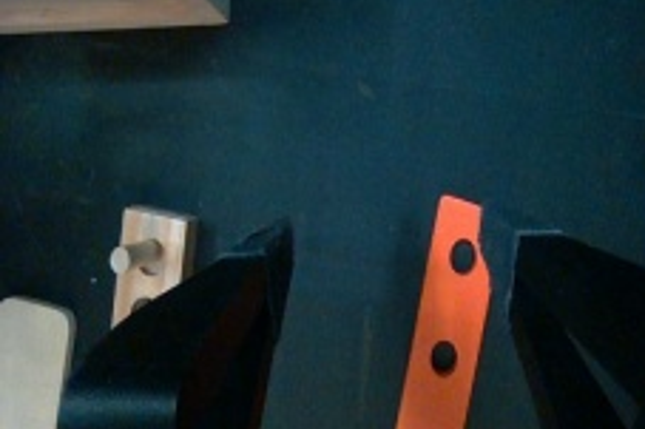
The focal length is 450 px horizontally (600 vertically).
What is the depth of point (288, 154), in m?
0.203
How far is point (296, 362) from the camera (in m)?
0.203
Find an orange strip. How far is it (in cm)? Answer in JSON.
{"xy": [453, 305], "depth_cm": 19.6}
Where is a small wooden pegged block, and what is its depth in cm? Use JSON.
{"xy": [154, 254], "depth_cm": 19.3}
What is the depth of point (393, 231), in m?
0.199
